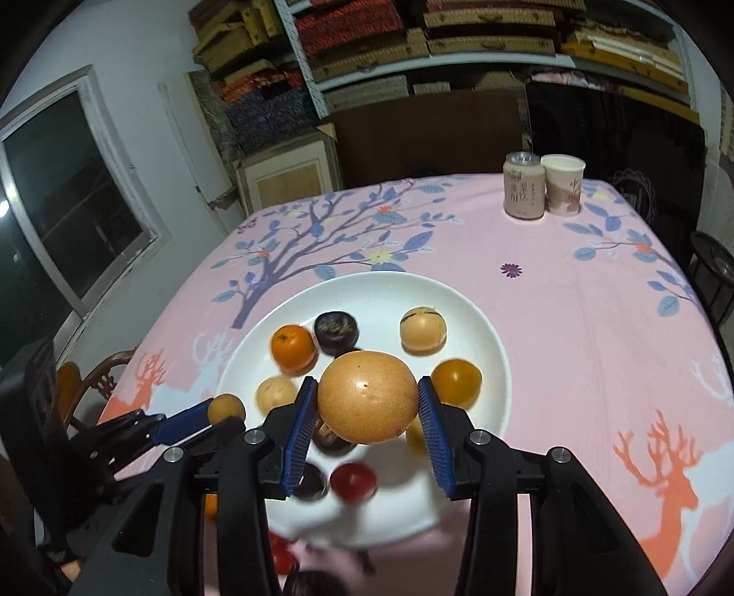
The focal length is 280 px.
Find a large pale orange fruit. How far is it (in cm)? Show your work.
Position in the image: (367, 395)
Edges: (318, 397), (417, 397)
Size in the image = 417 - 318 = 99 px
Physical size ~ 4.1 cm
Distance from the camera = focal length * physical size / size in the image = 280 * 4.1 / 99 = 11.6 cm
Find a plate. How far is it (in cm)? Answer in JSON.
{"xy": [462, 297], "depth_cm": 24.4}
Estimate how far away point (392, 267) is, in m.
0.361
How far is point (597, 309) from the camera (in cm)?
22.3
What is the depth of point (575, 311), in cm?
23.3
